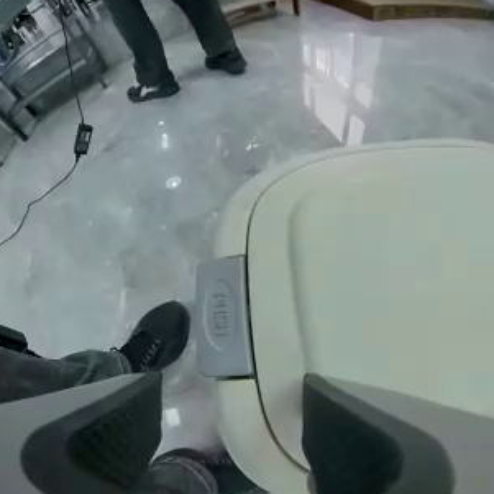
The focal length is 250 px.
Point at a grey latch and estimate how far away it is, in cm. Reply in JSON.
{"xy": [219, 315], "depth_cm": 12.7}
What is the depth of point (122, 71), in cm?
129.0
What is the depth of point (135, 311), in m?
0.605
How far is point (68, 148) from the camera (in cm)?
103.5
